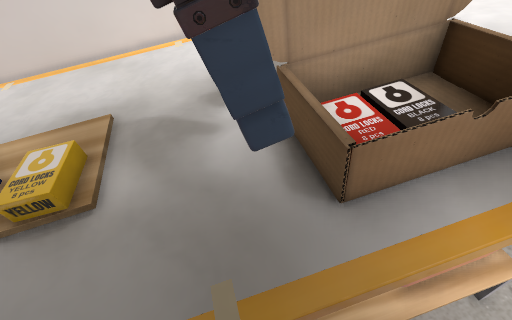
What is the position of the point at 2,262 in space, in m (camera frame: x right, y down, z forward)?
(-0.224, 0.091, 0.226)

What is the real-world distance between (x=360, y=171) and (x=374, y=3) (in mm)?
183

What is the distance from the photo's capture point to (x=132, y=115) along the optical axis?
0.37 meters

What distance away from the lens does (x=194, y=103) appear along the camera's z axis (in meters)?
0.37

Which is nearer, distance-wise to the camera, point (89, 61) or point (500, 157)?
point (500, 157)

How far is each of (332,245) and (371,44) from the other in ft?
0.75

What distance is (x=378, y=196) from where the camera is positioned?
0.22 m

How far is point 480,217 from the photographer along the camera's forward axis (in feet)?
0.64

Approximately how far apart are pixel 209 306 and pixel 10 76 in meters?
0.70

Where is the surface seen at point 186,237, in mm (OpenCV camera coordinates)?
(-59, 66, 217)

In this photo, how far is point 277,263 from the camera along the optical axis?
7.51 inches

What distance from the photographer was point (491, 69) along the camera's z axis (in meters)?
0.27

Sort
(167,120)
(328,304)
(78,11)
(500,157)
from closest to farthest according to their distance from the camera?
(328,304) < (500,157) < (167,120) < (78,11)

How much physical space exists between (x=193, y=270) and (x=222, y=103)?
0.767 feet

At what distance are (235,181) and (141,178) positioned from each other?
0.11 m

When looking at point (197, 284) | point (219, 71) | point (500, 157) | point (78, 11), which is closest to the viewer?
point (219, 71)

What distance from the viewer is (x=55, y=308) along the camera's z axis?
0.625 feet

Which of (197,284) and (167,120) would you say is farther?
(167,120)

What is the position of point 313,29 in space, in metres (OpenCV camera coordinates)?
(0.058, -0.132, 0.259)

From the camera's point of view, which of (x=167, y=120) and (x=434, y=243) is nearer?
(x=434, y=243)

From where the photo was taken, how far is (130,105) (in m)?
0.40

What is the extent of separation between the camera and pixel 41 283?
20.6 centimetres

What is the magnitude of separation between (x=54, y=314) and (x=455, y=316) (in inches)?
39.79
